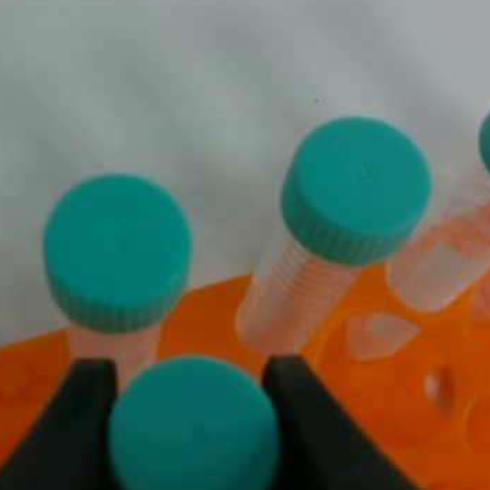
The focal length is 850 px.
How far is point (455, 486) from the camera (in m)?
0.173
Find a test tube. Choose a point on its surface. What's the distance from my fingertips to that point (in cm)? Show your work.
Where the fingertips would meet: at (190, 417), depth ≈ 12.4 cm
Test tube: at (195, 443), depth ≈ 9.6 cm
Forward = object depth - fingertip depth = 9.6 - 12.4 = -2.8 cm
Right of the fingertips ≈ 0.0 cm
Down from the fingertips ≈ -0.4 cm
Distance = sqrt(forward^2 + right^2 + down^2) = sqrt((-2.8)^2 + 0.0^2 + (-0.4)^2) = 2.8 cm
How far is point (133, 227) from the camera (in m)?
0.115
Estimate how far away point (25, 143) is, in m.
0.257
